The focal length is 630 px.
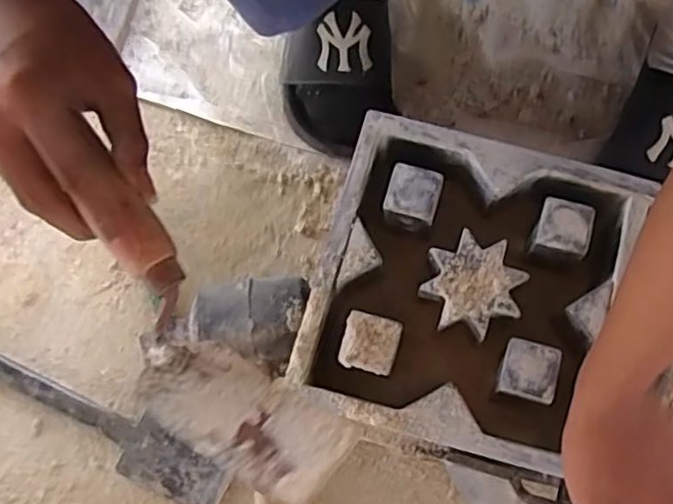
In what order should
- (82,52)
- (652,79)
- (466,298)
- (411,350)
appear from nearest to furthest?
(82,52) < (466,298) < (411,350) < (652,79)

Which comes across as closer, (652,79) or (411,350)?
(411,350)

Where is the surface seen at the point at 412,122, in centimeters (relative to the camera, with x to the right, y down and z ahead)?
(6.1, -10.2, 49.1)

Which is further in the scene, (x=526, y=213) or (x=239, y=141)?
(x=239, y=141)

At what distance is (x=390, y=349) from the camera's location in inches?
17.82

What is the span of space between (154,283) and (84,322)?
0.30 meters

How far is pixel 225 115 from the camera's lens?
0.65m

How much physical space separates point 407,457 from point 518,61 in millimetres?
405

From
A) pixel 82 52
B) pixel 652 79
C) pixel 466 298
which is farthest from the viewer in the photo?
pixel 652 79

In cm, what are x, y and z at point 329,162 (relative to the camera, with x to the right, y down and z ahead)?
(-0.5, -8.9, 63.0)

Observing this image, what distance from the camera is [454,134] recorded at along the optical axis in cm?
48.5

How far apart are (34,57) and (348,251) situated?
0.779 ft

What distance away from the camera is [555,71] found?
62.7 cm

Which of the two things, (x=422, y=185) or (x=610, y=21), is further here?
(x=610, y=21)

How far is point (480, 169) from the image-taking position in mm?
480

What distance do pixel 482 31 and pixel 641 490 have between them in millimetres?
464

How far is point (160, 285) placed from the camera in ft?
1.15

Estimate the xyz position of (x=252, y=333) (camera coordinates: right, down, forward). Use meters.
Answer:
(-0.067, 0.066, 0.530)

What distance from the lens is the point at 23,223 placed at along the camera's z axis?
652 millimetres

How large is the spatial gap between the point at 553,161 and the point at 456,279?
4.71 inches

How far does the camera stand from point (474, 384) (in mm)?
508

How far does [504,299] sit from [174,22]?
0.46 metres

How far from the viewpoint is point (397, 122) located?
0.49m
